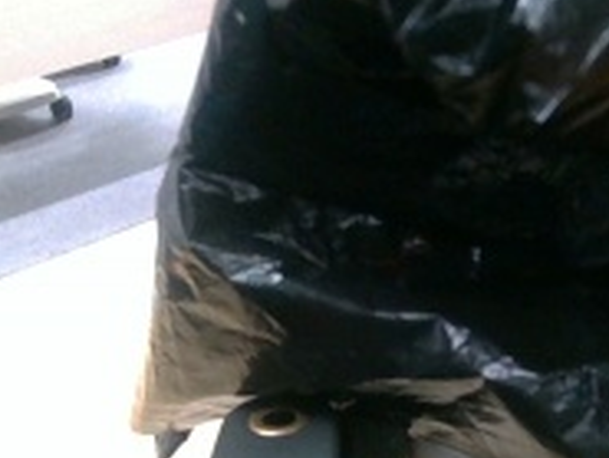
Operator: Of the surface at (278, 367) and the surface at (133, 169), which one is farther from the camera?
Robot: That would be the surface at (133, 169).
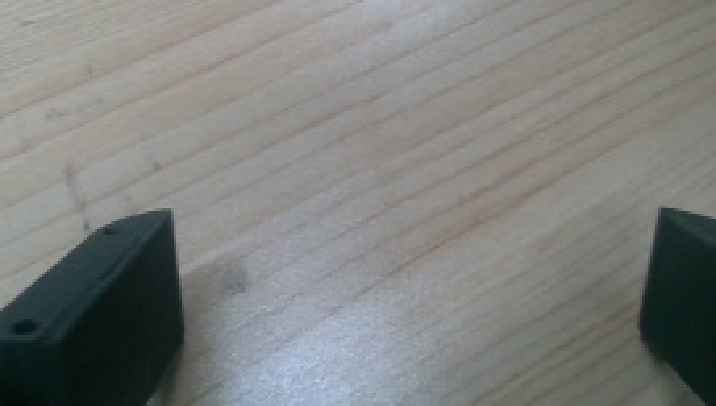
Operator: Of the surface at (61, 38) and the surface at (622, 380), which one is farther from the camera?
Robot: That would be the surface at (61, 38).
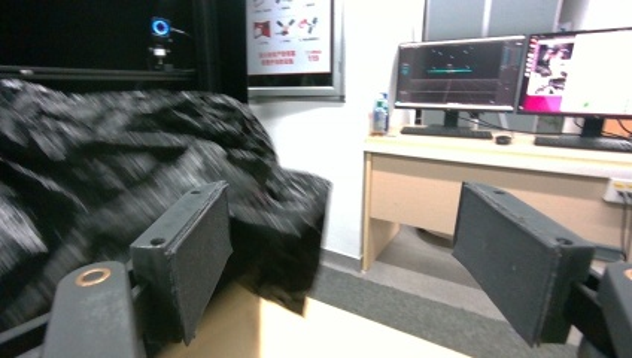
Operator: Of the surface at (337, 197) and the surface at (118, 52), which one is farther from the camera?
Robot: That would be the surface at (337, 197).
